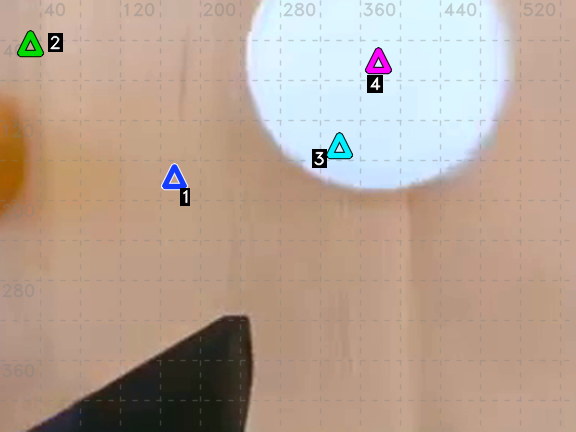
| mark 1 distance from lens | 18cm |
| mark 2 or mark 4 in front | Mark 4 |
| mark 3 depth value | 12cm |
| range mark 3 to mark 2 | 11cm |
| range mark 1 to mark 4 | 8cm |
